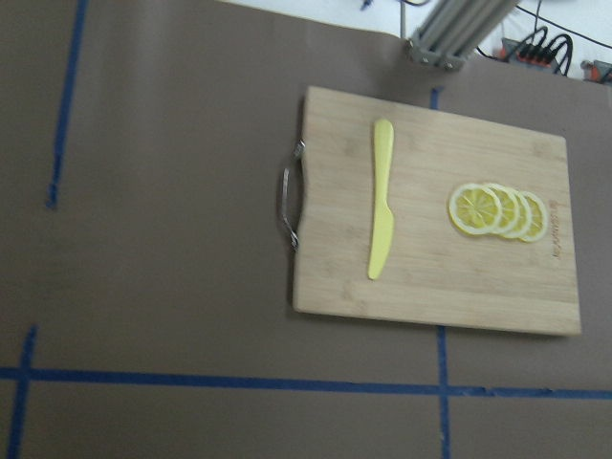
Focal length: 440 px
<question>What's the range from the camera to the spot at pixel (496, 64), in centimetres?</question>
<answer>That's 56 cm.</answer>
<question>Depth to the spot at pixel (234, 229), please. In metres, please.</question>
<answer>0.44 m.</answer>
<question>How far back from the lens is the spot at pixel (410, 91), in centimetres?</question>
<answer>52 cm from the camera.</answer>
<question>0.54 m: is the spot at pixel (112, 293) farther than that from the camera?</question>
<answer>nope</answer>
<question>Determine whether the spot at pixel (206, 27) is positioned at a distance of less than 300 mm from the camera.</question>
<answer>nope</answer>
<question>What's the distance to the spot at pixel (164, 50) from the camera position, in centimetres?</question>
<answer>It's 46 cm away.</answer>
